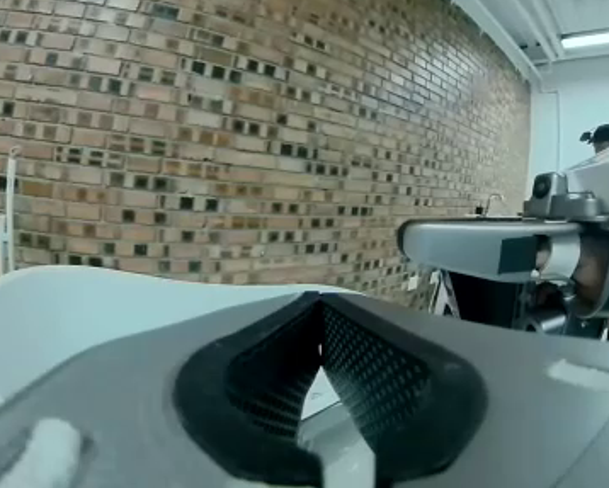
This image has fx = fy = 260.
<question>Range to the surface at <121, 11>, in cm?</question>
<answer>52.3cm</answer>
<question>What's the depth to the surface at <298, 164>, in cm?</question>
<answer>102.2cm</answer>
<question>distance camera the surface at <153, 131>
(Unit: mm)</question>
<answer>736mm</answer>
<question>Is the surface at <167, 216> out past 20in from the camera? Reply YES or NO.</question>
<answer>YES</answer>
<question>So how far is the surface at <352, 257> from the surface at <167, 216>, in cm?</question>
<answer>88.2cm</answer>
